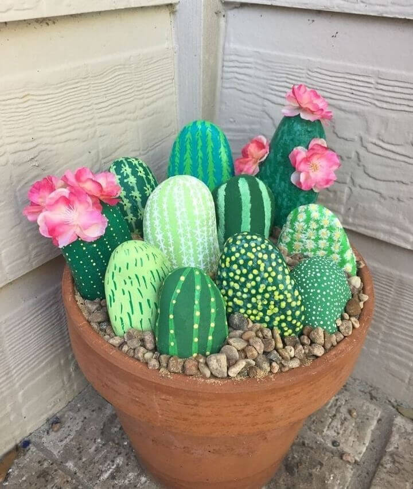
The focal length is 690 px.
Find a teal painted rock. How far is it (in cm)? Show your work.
Position in the image: (283, 165)
Edge pixels: (279, 226), (297, 115)
Apparent span = √((297 − 279)² + (226 − 115)²) = 112 px
Real span ≈ 12.8 cm
Distance = focal length × real span / apparent span = 690 × 12.8 / 112 = 78.9 cm
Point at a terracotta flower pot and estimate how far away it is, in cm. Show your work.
Position in the image: (211, 409)
Edge pixels: (88, 379), (333, 395)
Apparent span = √((333 − 88)² + (395 − 379)²) = 246 px
Real span ≈ 23.5 cm
Distance = focal length × real span / apparent span = 690 × 23.5 / 246 = 65.9 cm
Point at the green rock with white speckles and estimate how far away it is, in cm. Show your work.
Position in the image: (259, 283)
Edge pixels: (227, 239), (297, 335)
Apparent span = √((297 − 227)² + (335 − 239)²) = 119 px
Real span ≈ 11.2 cm
Distance = focal length × real span / apparent span = 690 × 11.2 / 119 = 64.9 cm
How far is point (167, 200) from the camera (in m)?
0.705
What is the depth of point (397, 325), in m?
0.913
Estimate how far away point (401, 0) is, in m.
0.724
